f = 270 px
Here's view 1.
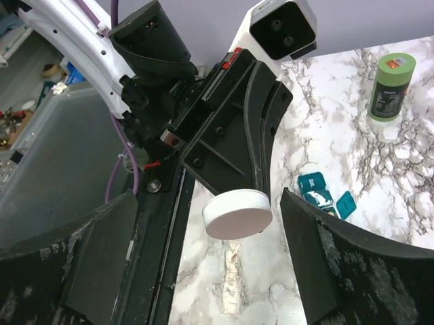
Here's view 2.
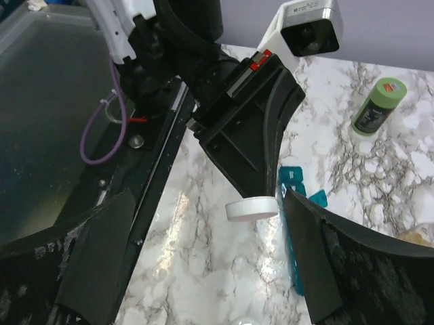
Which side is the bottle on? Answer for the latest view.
Right.
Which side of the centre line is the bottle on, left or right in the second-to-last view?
Right.
